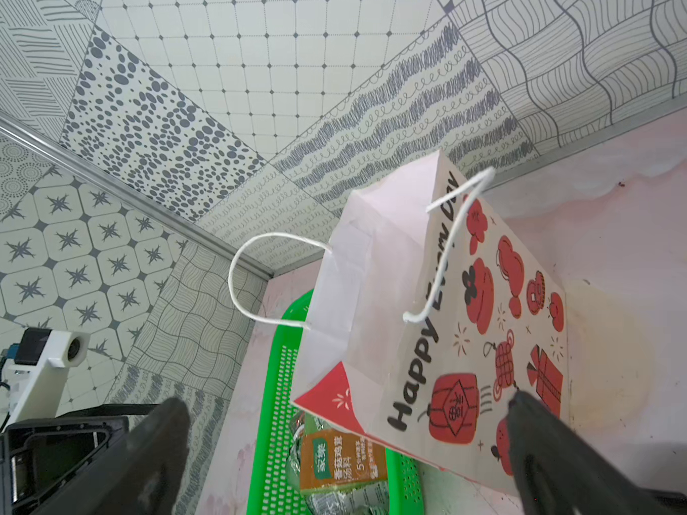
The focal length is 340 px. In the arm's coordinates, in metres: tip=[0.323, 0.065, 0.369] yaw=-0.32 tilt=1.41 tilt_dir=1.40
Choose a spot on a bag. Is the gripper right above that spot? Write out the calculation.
Bag: pixel (413, 380)
Where the gripper would land: below the picture
Offset right in the picture ≈ -0.045 m
Offset up in the picture ≈ 0.067 m
Picture right, in the arm's axes = (cos(yaw), sin(yaw)) = (cos(-0.32), sin(-0.32)) = (0.949, -0.315)
Picture up, in the arm's axes = (-sin(yaw), cos(yaw)) = (0.315, 0.949)
Move = offset right × picture right + offset up × picture up = -0.045 × (0.949, -0.315) + 0.067 × (0.315, 0.949) = (-0.022, 0.078) m
New position = tip + move = (0.323, 0.065) + (-0.022, 0.078) = (0.301, 0.143) m
Length of the move = √((-0.022)² + 0.078²) = 0.081 m
Lined up (within 0.02 m)? 0.081 ≥ 0.02, so no
